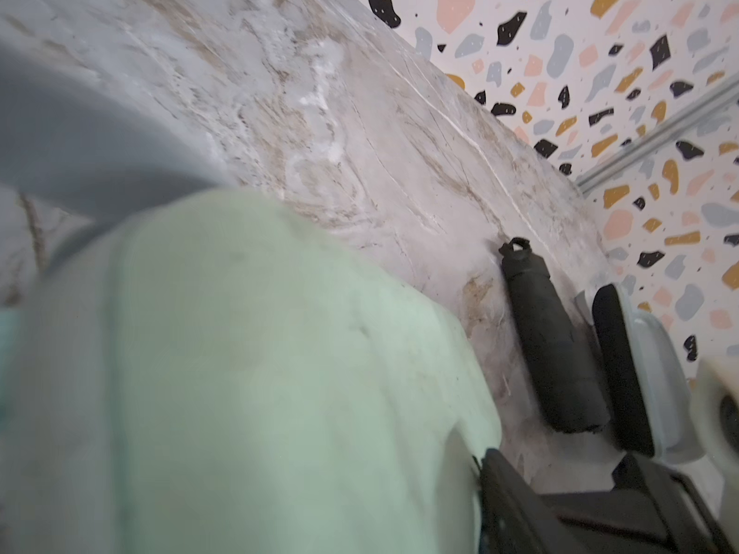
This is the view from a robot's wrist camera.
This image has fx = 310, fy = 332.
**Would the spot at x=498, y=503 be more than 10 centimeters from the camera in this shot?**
No

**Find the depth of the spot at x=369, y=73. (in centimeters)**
31 centimeters from the camera.

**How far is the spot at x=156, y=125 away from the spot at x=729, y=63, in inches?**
32 inches or so.

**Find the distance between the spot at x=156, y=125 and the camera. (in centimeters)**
16 centimeters from the camera.

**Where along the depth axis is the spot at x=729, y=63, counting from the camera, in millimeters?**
Close to 494 millimeters.

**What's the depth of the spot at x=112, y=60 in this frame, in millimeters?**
About 161 millimeters from the camera.

